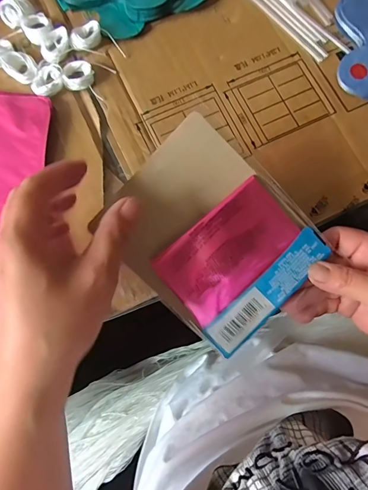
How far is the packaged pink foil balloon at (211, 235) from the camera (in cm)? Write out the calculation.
Opposite edges: (143, 164), (283, 304)
Real size ≈ 14.3 cm
Size in the image = √((283 - 143)² + (304 - 164)²) = 198 px
Focal length ≈ 360 px
Depth = focal length · real size / size in the image = 360 · 14.3 / 198 = 26.0 cm
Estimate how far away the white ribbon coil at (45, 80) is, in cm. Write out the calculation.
Opposite edges: (30, 85), (63, 84)
Real size ≈ 3.1 cm
Size in the image = √((63 - 30)² + (85 - 84)²) = 33 px
Depth = focal length · real size / size in the image = 360 · 3.1 / 33 = 33.8 cm
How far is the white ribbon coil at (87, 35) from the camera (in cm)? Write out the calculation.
Opposite edges: (69, 35), (101, 35)
Real size ≈ 3.1 cm
Size in the image = 101 - 69 = 32 px
Depth = focal length · real size / size in the image = 360 · 3.1 / 32 = 34.9 cm
